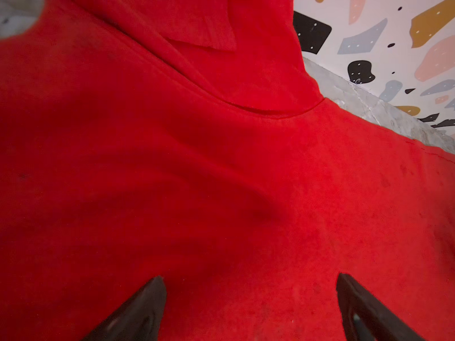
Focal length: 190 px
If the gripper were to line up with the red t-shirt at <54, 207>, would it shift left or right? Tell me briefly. Horizontally, the red t-shirt at <54, 207> is offset from the gripper to the left.
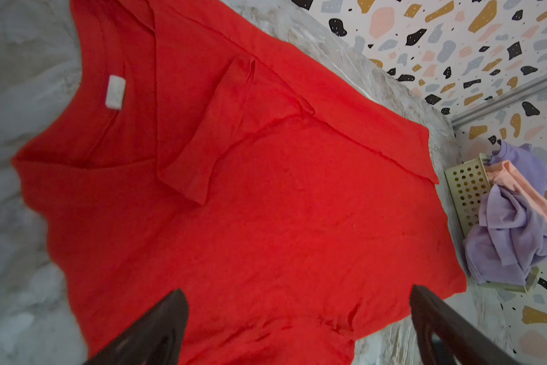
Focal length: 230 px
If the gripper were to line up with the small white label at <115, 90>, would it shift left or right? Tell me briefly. Horizontally, the small white label at <115, 90> is offset from the gripper to the left.
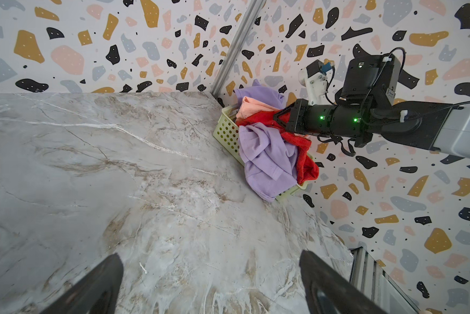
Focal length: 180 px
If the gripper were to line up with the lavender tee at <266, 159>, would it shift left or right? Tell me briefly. Horizontally, the lavender tee at <266, 159> is offset from the gripper to the right.
